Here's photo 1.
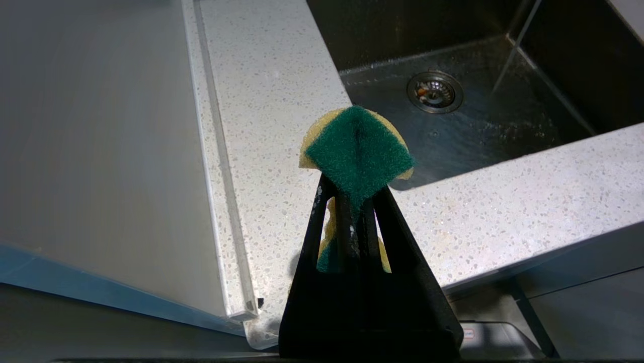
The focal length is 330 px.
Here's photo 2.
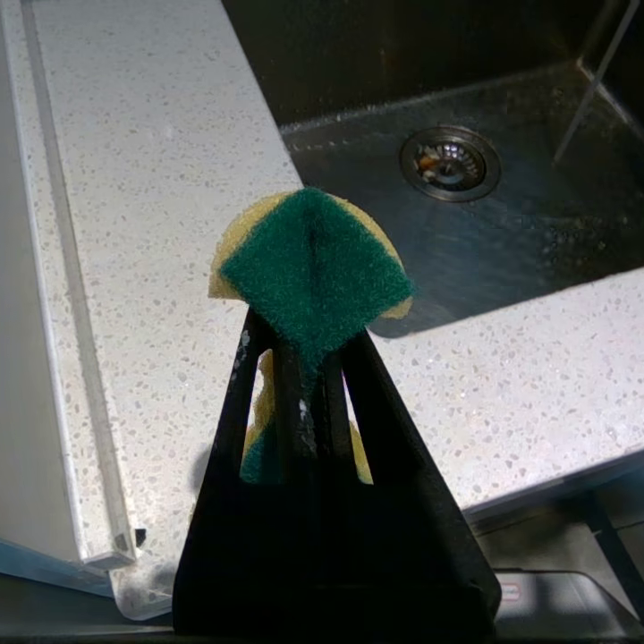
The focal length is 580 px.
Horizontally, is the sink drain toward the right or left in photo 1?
Right
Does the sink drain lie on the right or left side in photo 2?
Right
